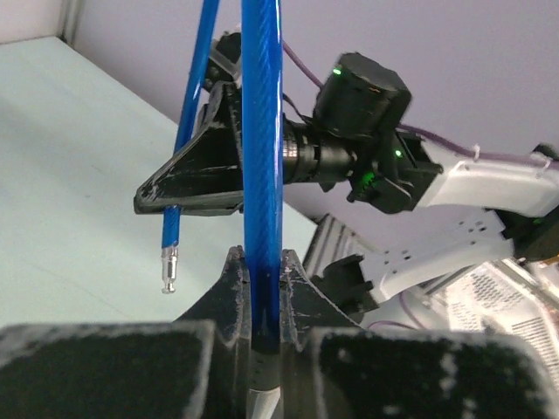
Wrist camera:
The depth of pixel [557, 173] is 42.8 cm.
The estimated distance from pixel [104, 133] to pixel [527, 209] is 67.1 cm.
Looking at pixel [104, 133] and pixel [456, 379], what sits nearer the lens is pixel [456, 379].
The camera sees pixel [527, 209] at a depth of 43.9 cm.
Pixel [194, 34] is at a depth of 76.4 cm.
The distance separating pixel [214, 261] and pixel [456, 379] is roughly 60.9 cm.
